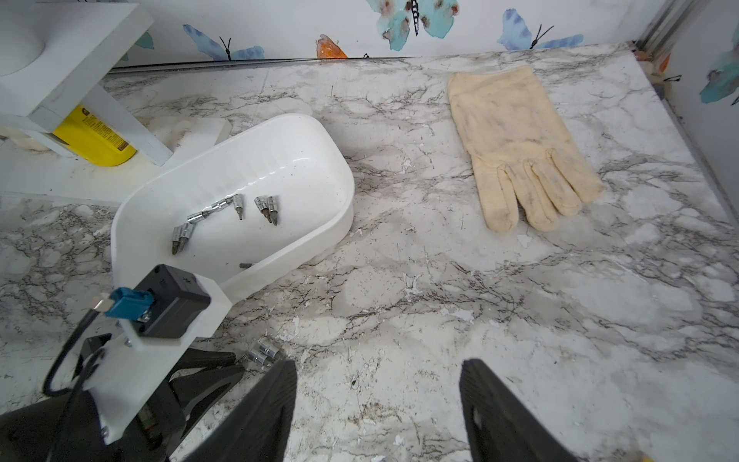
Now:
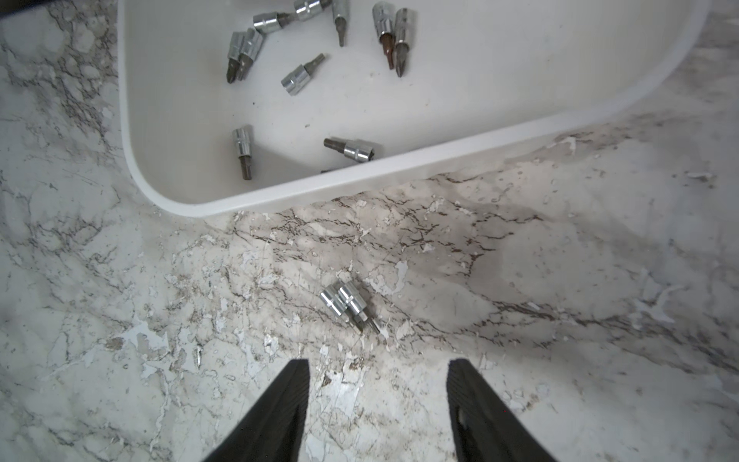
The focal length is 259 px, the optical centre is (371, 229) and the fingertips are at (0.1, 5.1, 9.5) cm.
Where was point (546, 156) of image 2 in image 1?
[351, 240]
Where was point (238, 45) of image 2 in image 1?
[178, 233]
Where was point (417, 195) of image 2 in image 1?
[296, 278]
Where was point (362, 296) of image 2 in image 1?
[276, 346]
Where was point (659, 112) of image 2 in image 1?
[388, 210]
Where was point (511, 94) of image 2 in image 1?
[325, 212]
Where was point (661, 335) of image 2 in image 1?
[419, 300]
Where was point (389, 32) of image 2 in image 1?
[265, 208]
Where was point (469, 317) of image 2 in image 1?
[337, 331]
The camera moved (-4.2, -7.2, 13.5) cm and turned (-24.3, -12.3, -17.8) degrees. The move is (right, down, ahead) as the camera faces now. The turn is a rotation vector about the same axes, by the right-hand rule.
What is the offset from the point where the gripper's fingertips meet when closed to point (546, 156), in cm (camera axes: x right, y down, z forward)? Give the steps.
Match in image 1: (351, 240)
Lens distortion: small
With the camera's turn undone = (351, 240) rotated by (24.3, 12.3, 17.8) degrees = (423, 128)
Parallax in x = 423 - 546 = -123 px
Pixels from centre = 423 - 371 = 52 px
Depth = (focal length * move right - pixels from centre * move ahead) / parallax = (259 * (-4.2) - 52 * 13.5) / (-123) = (-1087.8 - 702) / (-123) = -1789.8 / (-123) = 14.6 cm
Right of the camera ≈ 9.9 cm
Down from the camera ≈ -3.8 cm
Offset = (right, down, depth) - fingertips = (9.9, -3.8, 14.6) - (0.1, 5.1, 9.5) = (9.8, -8.9, 5.1) cm
Would closing now pinch that exact spot? no
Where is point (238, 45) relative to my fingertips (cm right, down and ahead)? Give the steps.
Match in image 1: (178, 233)
Lens distortion: small, but non-square pixels can throw off triangulation
Depth by eye ≈ 18.9 cm
Right of the camera ≈ -9.8 cm
Down from the camera ≈ -12.5 cm
Offset = (right, down, depth) - fingertips = (-9.8, -12.5, 18.9) - (0.1, 5.1, 9.5) = (-9.9, -17.6, 9.4) cm
Would closing now pinch that exact spot? no
